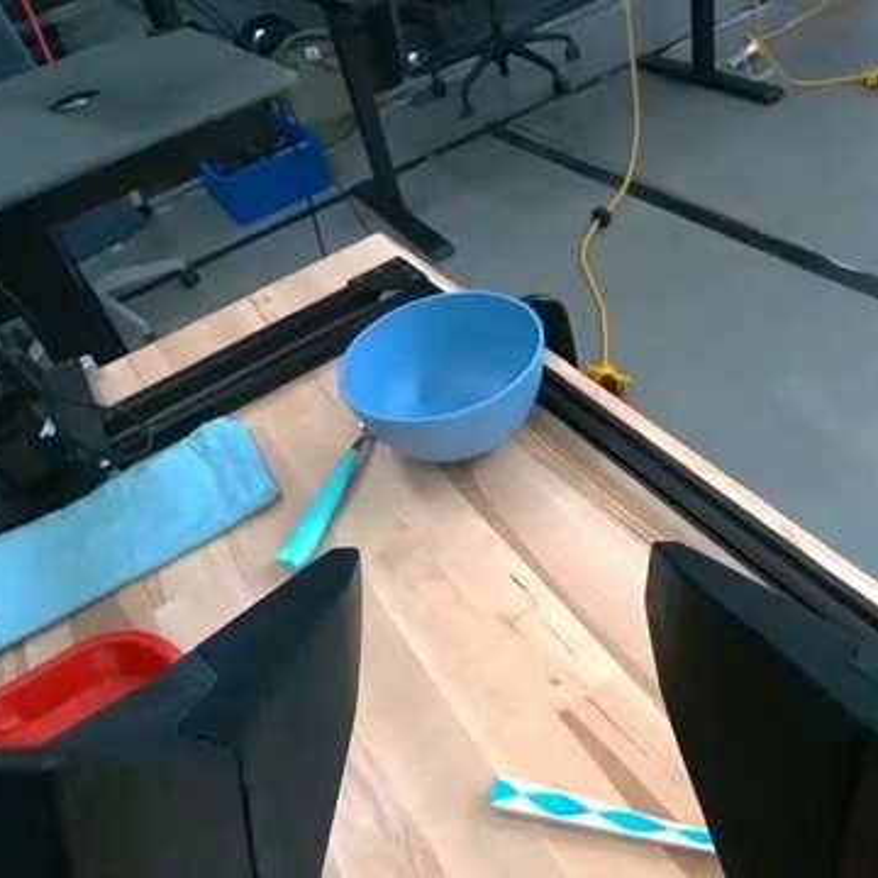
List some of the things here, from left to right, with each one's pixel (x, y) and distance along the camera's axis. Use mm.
- blue plastic bin: [257, 191]; 3042 mm
- teal handled utensil: [325, 503]; 570 mm
- blue bowl: [449, 376]; 631 mm
- teal handled utensil: [510, 796]; 385 mm

